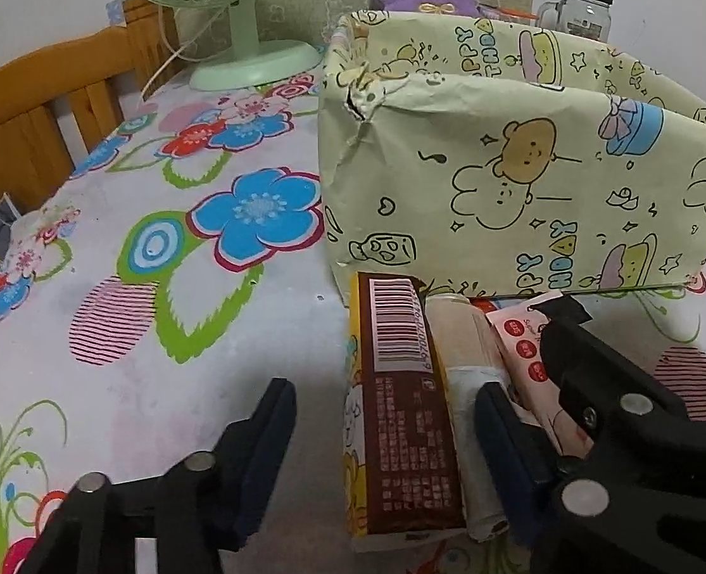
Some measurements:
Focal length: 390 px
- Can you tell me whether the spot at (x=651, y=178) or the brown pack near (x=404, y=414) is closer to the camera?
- the brown pack near (x=404, y=414)
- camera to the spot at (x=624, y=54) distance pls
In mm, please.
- about 181 mm
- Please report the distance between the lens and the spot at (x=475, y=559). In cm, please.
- about 9.7 cm
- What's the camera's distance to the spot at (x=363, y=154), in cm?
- about 10.6 cm
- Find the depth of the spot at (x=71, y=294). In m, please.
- about 0.185 m
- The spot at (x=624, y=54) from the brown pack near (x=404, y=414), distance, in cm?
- about 27.0 cm
